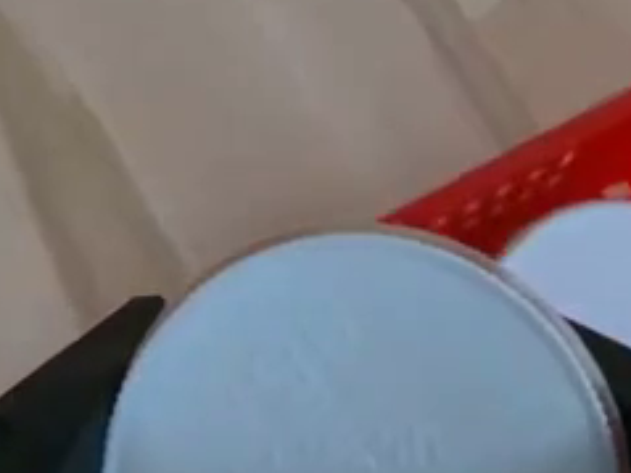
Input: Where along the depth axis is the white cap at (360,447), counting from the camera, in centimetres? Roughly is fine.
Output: 8 centimetres
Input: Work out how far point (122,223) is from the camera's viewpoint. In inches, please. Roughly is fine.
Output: 9 inches
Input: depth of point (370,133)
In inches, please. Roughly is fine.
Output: 8 inches
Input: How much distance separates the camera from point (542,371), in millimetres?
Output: 78 millimetres
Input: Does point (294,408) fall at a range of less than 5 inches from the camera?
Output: Yes
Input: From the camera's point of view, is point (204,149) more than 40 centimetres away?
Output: No
